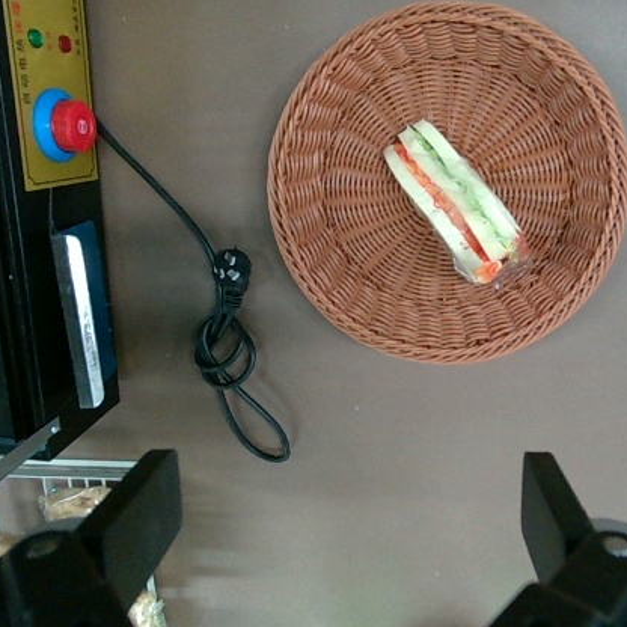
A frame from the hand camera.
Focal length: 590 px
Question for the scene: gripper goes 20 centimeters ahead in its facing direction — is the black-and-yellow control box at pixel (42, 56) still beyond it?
yep
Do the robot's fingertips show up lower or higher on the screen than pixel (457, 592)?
In the image, the robot's fingertips appear higher than pixel (457, 592).
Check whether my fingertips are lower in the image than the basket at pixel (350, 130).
Yep.
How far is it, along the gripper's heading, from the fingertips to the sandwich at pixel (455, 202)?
About 28.4 centimeters, forward only.
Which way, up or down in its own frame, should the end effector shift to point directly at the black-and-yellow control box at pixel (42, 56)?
It's up in the gripper's frame.
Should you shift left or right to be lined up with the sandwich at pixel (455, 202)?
Looks like right.
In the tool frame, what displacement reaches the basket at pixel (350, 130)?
Move 2.8 centimeters left, 11.7 centimeters up and 36.9 centimeters forward.
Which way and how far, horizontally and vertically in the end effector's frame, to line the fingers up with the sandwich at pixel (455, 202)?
Go 5.6 centimeters right and 5.8 centimeters up.
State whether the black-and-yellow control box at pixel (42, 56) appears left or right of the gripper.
I'd say left.
